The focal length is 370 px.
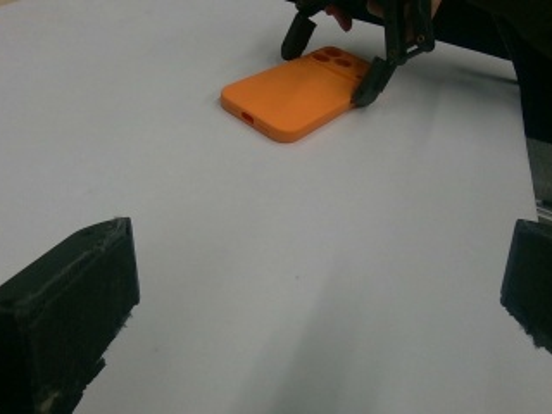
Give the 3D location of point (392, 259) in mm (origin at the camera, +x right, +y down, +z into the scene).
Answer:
(64, 29, 203)

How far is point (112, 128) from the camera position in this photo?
0.827 feet

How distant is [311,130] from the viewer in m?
0.274

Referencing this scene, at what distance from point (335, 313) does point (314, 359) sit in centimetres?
2.5

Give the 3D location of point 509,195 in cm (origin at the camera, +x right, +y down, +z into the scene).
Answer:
(16.3, -0.8, 25.6)

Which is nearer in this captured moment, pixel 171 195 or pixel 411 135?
pixel 171 195

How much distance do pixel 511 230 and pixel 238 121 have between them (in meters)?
0.198

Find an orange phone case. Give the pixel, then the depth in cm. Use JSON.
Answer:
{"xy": [292, 95], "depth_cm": 28.9}

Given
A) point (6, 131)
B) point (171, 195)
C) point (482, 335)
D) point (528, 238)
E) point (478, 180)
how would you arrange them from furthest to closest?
point (478, 180) > point (6, 131) > point (171, 195) > point (482, 335) > point (528, 238)

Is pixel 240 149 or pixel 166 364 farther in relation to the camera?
pixel 240 149

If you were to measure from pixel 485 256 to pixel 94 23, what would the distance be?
38.9 cm

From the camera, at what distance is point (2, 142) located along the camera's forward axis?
0.229 metres

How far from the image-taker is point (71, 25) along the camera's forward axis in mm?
352

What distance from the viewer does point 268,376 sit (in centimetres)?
15.2

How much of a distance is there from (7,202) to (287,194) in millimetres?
151

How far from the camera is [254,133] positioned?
26.7 centimetres

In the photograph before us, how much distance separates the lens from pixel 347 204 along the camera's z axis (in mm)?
229

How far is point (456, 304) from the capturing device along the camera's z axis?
188 mm
